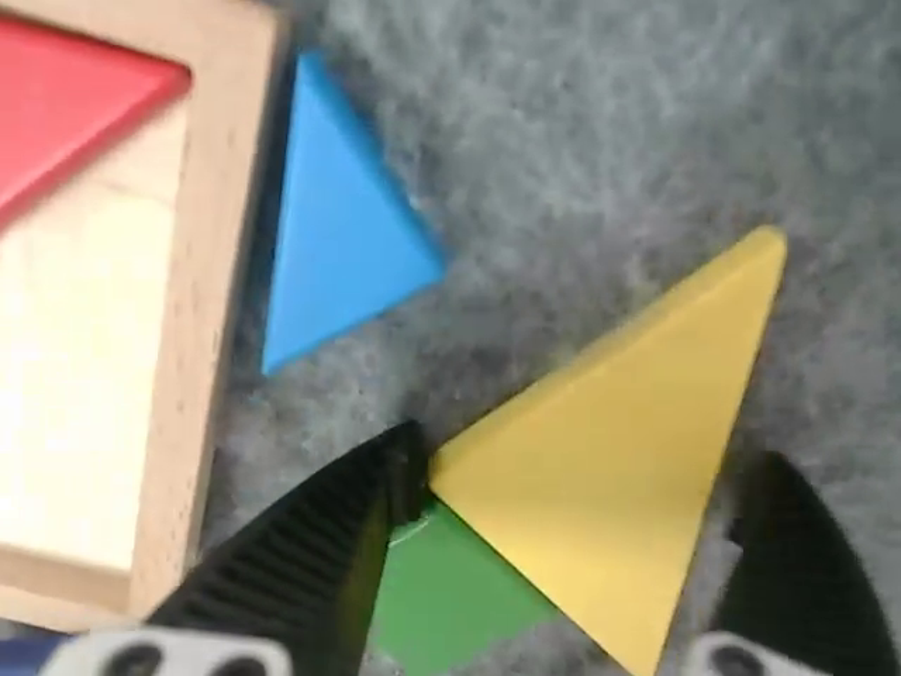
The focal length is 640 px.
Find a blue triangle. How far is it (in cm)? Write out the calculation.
Position in the image: (331, 233)
Edge pixels: (280, 212), (423, 228)
Apparent size = √((423 − 280)² + (228 − 212)²) = 144 px
Real size ≈ 2.0 cm
Depth = focal length × real size ÷ apparent size = 640 × 2.0 ÷ 144 = 8.9 cm
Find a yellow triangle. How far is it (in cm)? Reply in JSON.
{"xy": [620, 451], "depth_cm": 10.7}
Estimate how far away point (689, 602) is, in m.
0.130
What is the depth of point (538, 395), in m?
0.106
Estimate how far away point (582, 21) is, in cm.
8.6
